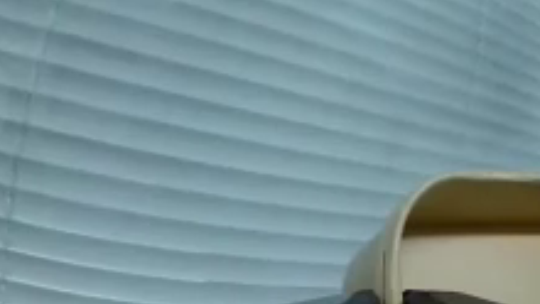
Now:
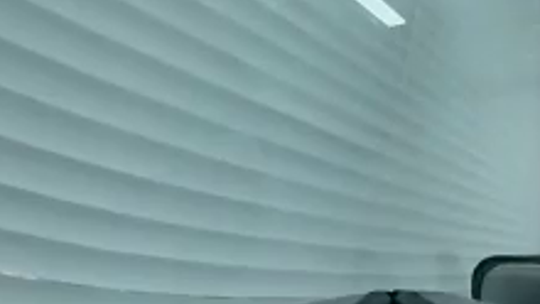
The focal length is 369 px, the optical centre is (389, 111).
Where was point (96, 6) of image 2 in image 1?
out of view
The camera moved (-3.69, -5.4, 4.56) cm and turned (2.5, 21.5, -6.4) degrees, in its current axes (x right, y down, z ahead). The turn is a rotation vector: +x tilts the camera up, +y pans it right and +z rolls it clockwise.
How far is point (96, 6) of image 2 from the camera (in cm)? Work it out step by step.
In image 1: out of view, so can't triangulate
Depth by eye ~ 16.5 cm
